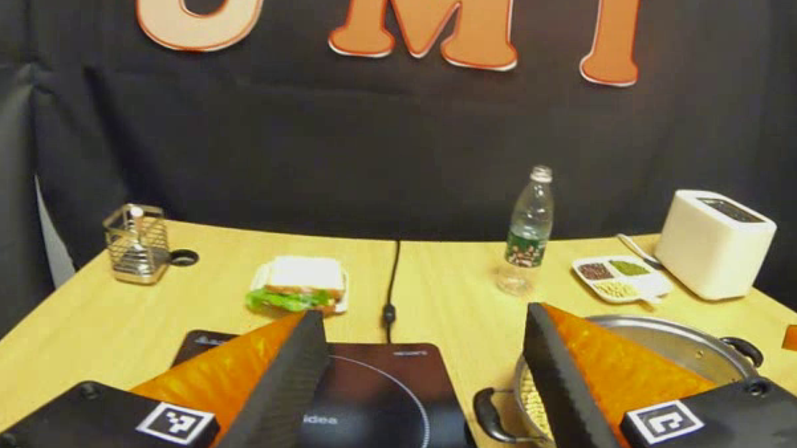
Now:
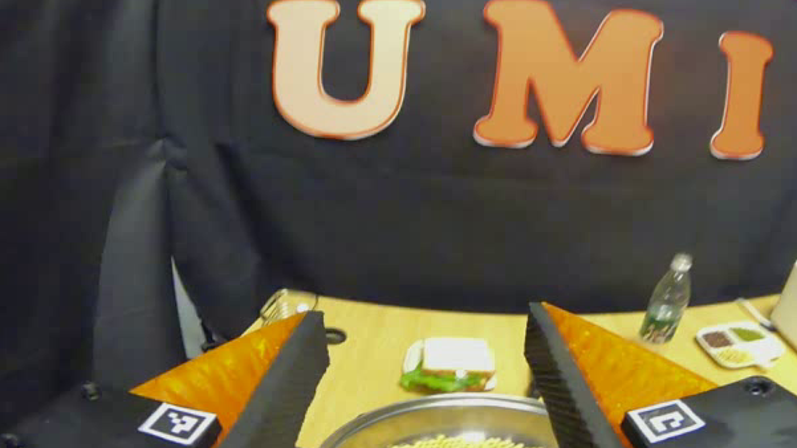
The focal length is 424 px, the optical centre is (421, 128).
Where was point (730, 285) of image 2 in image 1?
[607, 217]
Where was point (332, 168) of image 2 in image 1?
[191, 84]
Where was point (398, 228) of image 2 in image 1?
[253, 146]
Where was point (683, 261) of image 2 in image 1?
[542, 173]
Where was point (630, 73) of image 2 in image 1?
out of view
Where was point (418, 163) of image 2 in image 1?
[274, 75]
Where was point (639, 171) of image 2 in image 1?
[503, 90]
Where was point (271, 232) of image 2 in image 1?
[133, 155]
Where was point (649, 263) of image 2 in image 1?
[514, 186]
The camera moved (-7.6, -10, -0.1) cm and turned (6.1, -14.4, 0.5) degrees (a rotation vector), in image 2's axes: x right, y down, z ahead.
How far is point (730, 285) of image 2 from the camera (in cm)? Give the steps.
Same point in image 1: (607, 217)
Lens distortion: too large to triangulate
Depth by eye ≈ 75.5 cm
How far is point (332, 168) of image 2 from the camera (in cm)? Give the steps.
Same point in image 1: (191, 84)
Lens distortion: too large to triangulate
Depth by eye ≈ 81.4 cm
